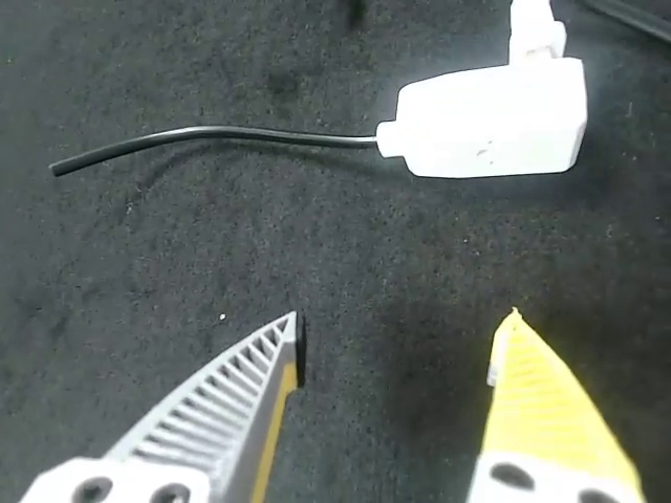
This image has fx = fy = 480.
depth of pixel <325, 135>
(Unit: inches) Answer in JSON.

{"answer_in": 6.7}

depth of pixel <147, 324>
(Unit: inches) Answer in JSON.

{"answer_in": 7.0}

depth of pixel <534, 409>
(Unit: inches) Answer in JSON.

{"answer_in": 3.5}

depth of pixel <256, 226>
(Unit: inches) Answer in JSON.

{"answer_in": 6.8}

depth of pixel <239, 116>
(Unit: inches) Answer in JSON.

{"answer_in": 7.3}

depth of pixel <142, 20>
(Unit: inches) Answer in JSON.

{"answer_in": 8.4}

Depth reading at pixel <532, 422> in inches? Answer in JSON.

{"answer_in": 3.4}

